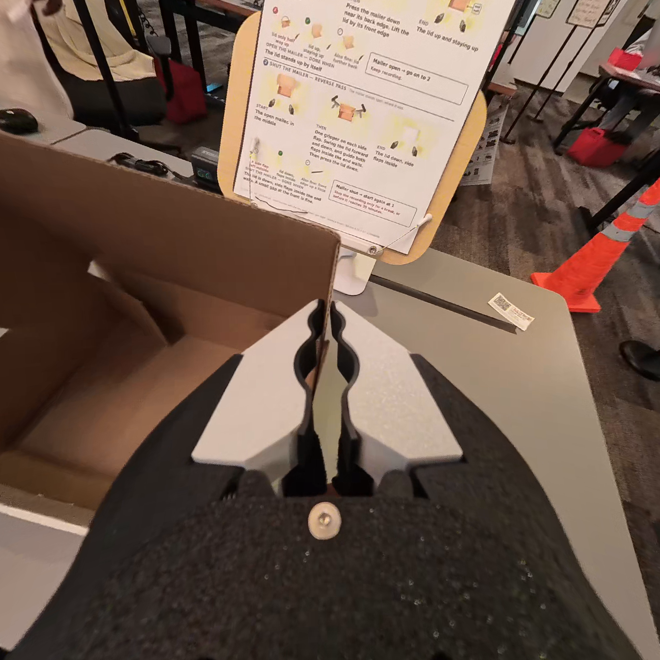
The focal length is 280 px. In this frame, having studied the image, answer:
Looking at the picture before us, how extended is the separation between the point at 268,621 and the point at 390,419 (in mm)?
45

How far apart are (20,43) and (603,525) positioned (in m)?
1.57

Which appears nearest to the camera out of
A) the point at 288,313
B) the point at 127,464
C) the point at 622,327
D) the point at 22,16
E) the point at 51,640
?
the point at 51,640

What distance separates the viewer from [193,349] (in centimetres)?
39.8

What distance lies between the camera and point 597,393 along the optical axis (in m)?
1.35

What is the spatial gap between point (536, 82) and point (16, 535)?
705.0 centimetres

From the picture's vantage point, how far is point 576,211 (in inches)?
96.08

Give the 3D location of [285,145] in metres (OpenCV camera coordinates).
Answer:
(-0.063, -0.262, 0.394)

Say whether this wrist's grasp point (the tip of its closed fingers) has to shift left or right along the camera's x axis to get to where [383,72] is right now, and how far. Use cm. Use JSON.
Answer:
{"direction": "right", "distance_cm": 6.8}

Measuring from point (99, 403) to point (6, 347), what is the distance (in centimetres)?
10.9

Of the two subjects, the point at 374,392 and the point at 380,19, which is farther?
the point at 380,19

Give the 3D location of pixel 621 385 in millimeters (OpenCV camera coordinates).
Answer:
(1479, 282, 1405)

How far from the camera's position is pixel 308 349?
0.335ft

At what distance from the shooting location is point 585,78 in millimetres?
4650

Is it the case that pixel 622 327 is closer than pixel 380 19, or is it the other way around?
pixel 380 19

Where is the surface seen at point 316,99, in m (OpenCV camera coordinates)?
(-0.018, -0.306, 0.368)

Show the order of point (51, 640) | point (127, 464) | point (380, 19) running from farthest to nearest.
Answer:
point (380, 19)
point (127, 464)
point (51, 640)

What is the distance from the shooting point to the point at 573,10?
7.749ft

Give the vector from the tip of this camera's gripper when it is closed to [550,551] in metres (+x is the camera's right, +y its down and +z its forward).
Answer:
(0.040, 0.054, -0.103)

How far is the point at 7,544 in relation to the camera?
0.884ft

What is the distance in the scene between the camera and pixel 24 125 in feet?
2.09

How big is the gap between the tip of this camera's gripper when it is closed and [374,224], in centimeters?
30.1

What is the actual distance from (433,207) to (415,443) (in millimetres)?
405

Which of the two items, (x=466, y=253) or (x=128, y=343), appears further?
(x=466, y=253)

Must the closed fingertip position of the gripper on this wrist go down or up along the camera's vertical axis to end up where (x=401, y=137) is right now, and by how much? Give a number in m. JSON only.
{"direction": "up", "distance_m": 0.240}

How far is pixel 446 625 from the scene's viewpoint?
0.127 feet

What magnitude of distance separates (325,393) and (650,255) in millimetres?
3241
